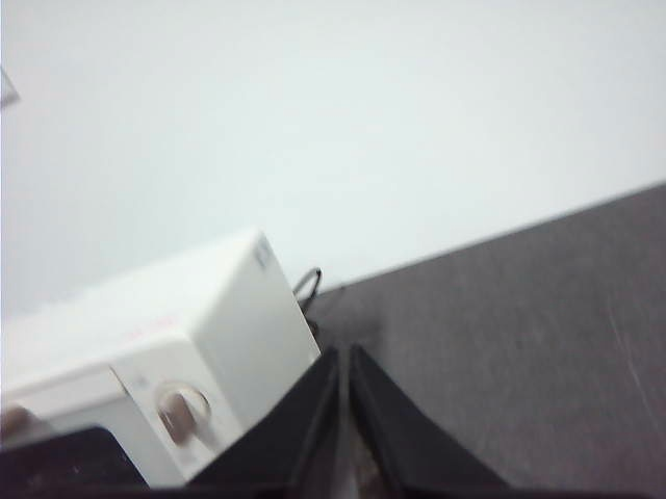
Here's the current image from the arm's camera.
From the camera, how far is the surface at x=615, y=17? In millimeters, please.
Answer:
611mm.
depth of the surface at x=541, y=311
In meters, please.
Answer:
0.525m.
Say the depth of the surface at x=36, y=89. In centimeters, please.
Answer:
69.6cm.
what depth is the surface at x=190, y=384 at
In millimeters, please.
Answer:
307mm.
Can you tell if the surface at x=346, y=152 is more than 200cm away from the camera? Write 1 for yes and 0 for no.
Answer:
0
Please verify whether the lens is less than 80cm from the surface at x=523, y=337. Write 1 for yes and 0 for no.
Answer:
1
